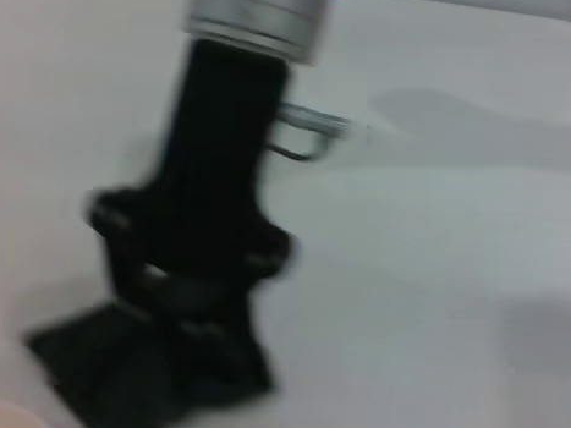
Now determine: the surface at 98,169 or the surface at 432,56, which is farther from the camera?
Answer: surface at 432,56
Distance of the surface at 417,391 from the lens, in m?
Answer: 0.354
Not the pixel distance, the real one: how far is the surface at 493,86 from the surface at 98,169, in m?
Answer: 0.363
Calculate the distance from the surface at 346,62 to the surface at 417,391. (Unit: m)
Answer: 0.391
